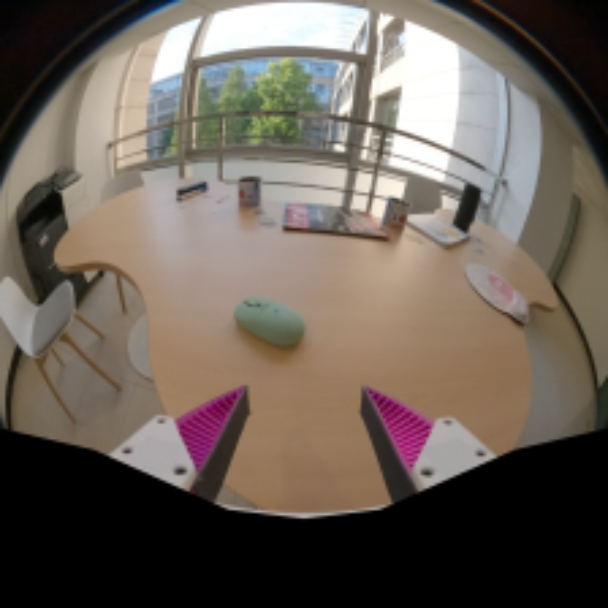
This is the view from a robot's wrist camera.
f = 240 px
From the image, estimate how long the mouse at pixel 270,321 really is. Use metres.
I'd say 0.101 metres.
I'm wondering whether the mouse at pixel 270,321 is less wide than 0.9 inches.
No.
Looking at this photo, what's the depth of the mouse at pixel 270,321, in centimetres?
Roughly 30.0 centimetres from the viewpoint.
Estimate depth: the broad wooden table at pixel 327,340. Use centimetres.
About 31.8 centimetres.
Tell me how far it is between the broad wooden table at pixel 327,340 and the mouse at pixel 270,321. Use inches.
That's roughly 3.2 inches.
